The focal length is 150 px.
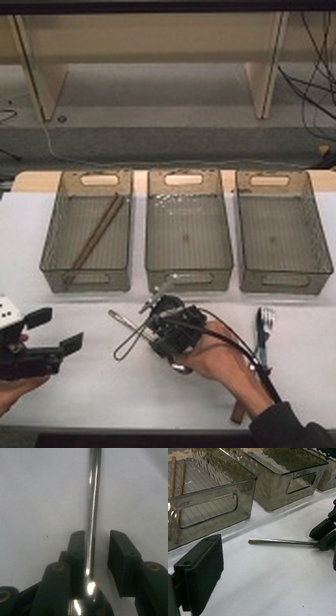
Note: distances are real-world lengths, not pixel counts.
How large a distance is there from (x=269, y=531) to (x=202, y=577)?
0.623ft

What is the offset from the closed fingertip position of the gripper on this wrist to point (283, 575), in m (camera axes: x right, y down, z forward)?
(0.022, 0.050, 0.088)

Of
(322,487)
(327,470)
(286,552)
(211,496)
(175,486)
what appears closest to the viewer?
(211,496)

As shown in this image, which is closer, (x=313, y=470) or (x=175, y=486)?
(x=313, y=470)

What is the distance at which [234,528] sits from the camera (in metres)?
0.249

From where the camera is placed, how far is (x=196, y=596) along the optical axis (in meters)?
0.069

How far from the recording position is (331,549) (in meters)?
0.239

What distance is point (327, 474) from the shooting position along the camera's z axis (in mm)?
334

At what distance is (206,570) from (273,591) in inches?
5.14

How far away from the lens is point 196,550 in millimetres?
79

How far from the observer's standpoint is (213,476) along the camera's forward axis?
33.5 centimetres

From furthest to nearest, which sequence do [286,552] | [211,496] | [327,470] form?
[327,470]
[286,552]
[211,496]

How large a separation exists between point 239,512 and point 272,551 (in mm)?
79

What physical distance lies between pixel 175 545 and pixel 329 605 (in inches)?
8.19

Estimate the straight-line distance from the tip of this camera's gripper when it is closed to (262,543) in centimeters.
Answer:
12.2

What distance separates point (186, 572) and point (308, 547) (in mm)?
212

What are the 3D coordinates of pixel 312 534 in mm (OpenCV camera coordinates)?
(99, 4, 240)

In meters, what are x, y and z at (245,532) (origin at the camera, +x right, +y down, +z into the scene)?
(-0.010, 0.002, 0.246)

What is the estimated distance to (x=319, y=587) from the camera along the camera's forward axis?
19.2 centimetres

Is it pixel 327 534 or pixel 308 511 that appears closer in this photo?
pixel 327 534

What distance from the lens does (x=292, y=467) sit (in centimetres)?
37.9

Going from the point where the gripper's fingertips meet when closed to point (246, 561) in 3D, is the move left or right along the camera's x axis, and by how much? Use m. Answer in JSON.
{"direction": "left", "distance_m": 0.027}

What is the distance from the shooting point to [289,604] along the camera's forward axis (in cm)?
17.4

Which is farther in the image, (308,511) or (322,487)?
(322,487)

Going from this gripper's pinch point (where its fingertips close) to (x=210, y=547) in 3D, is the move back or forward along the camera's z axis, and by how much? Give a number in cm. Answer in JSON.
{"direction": "back", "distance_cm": 3.0}

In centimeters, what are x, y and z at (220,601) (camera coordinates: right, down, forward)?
(-3.4, 7.7, 17.1)
